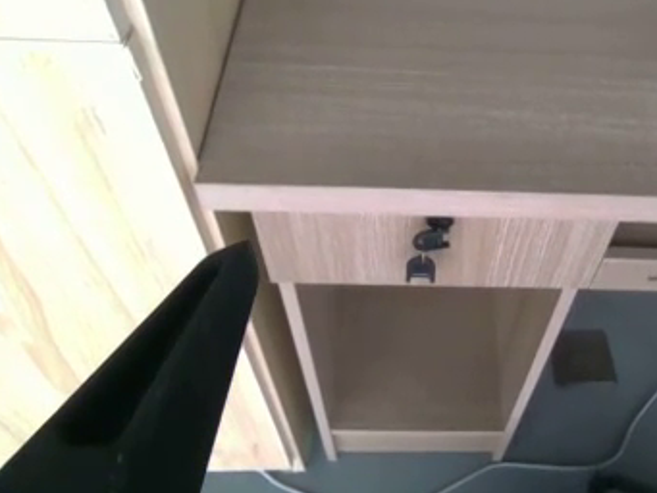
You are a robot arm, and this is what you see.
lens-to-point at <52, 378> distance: 72.1cm.
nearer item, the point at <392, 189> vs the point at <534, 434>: The point at <392, 189>.
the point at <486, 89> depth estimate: 50.8cm.
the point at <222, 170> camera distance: 46.6cm.
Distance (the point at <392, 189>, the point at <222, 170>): 11.9cm.
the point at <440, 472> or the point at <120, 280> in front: The point at <120, 280>.
